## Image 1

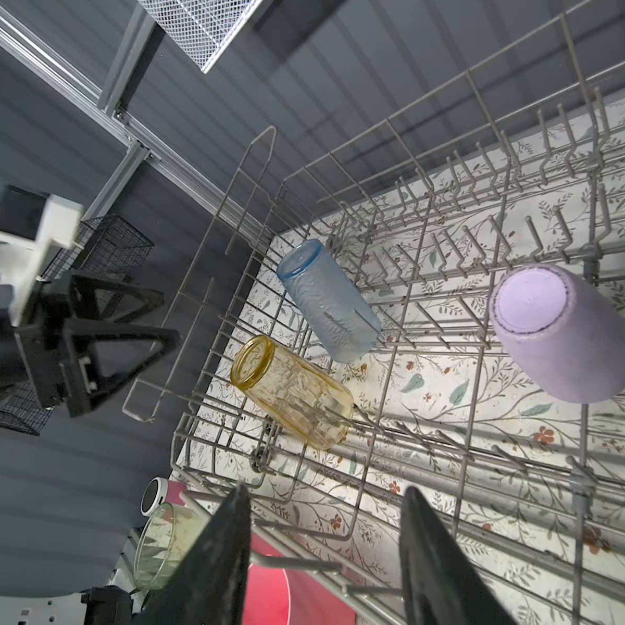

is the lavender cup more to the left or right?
Right
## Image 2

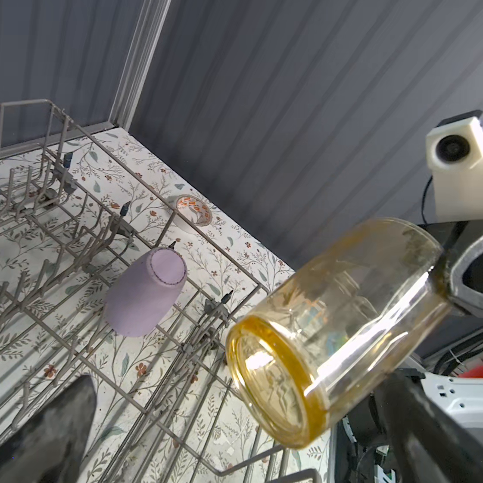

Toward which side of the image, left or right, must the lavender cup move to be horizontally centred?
Right
